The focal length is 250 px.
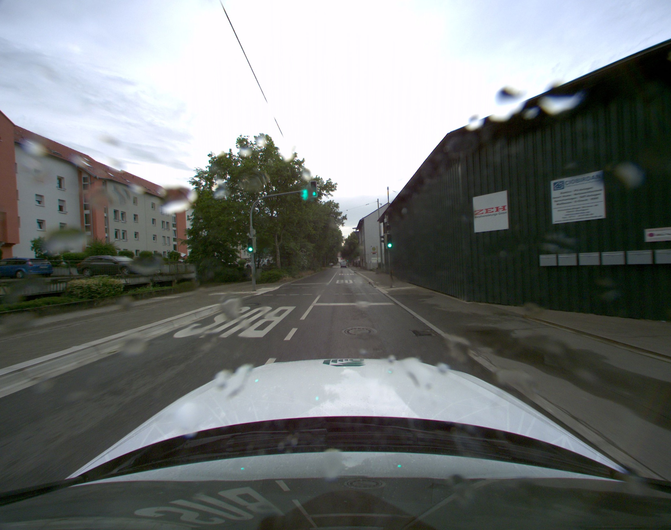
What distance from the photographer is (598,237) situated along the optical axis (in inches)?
256

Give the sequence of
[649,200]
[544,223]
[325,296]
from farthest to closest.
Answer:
[325,296] → [544,223] → [649,200]

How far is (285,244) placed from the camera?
2606cm

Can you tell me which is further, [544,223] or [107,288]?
[107,288]

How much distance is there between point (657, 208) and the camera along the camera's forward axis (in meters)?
5.78

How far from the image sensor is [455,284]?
9.79 m

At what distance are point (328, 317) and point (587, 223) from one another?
7.40 metres

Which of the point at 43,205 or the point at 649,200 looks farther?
the point at 43,205

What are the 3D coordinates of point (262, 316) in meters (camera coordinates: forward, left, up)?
(7.40, 2.29, -1.55)

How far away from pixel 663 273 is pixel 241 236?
25016 mm

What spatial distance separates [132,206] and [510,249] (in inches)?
1892

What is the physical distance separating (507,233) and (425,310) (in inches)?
139

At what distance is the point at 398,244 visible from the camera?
1931 cm

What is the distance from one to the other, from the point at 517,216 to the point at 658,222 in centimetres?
276

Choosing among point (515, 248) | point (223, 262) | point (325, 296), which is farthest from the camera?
point (223, 262)

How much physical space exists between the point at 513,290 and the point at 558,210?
2.55 meters

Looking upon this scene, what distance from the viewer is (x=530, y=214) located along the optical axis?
751cm

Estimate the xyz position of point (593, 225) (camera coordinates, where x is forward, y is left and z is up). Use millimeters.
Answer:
(6557, -6629, 982)

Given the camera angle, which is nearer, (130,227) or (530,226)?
(530,226)

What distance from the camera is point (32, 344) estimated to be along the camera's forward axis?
16.4 feet

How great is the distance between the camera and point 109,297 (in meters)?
12.3

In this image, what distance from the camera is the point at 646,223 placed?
19.3ft

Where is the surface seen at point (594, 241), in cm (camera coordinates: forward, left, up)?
(654, -663, 58)
